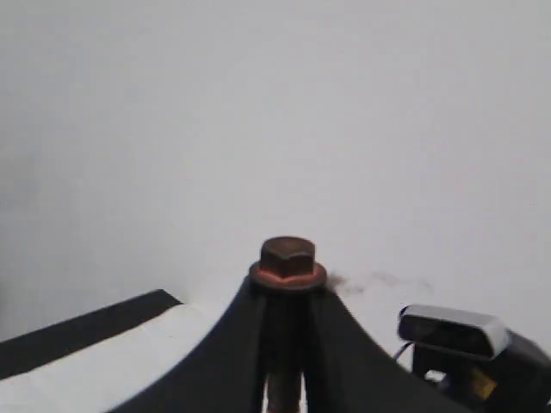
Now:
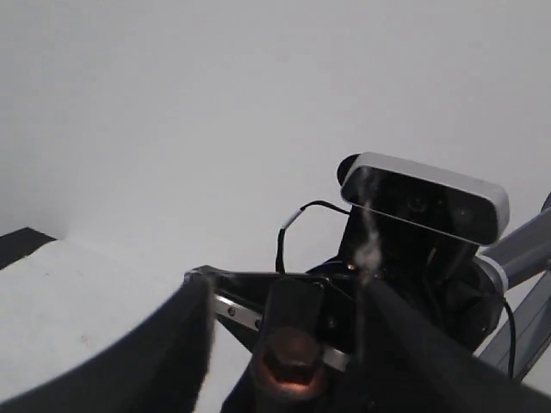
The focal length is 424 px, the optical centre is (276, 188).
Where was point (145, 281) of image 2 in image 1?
hidden
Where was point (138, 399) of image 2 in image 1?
on the gripper
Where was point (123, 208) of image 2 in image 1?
hidden
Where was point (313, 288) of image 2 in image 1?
moved
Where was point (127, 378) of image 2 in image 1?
on the gripper
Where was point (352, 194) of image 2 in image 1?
moved
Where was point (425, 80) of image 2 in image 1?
out of view
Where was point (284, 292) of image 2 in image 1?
moved
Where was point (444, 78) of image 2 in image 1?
out of view
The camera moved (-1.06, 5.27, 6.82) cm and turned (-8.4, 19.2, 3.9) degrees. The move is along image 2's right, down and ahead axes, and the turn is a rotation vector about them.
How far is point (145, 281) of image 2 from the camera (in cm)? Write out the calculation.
In image 1: hidden, so can't triangulate
Depth ≈ 76.1 cm
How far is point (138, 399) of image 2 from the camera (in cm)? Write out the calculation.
In image 1: it moves with the camera, so can't triangulate
Depth ≈ 6.4 cm
